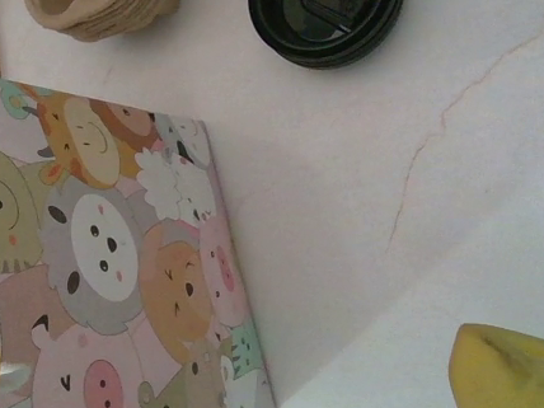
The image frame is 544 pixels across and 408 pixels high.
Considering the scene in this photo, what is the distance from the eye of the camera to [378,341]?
31.5 cm

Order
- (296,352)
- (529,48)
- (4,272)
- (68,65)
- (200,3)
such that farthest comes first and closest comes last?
(68,65) → (200,3) → (296,352) → (529,48) → (4,272)

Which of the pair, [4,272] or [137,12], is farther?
[137,12]

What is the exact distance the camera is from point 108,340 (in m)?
0.211

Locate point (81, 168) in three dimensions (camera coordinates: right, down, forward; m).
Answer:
(-0.091, -0.017, 0.230)

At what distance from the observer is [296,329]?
0.336 m

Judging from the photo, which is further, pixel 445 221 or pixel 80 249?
pixel 445 221

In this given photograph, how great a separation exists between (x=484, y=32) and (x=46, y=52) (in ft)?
1.184

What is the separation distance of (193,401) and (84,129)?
0.147 meters

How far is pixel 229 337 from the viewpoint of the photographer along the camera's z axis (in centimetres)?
30.1

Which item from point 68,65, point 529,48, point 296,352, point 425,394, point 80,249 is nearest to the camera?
point 80,249

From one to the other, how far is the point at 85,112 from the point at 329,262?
0.175m

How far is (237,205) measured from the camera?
1.161ft

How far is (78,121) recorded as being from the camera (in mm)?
242

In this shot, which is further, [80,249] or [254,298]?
[254,298]

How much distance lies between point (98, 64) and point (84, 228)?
23.8cm

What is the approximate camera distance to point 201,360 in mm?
268

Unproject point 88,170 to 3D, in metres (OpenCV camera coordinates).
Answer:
(-0.089, -0.016, 0.233)

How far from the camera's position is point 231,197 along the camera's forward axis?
356mm

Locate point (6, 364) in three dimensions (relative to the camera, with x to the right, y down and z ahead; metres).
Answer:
(-0.093, 0.056, 0.169)

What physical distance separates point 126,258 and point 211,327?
0.074m

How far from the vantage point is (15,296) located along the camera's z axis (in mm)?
179

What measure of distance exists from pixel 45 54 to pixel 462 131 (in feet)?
1.180
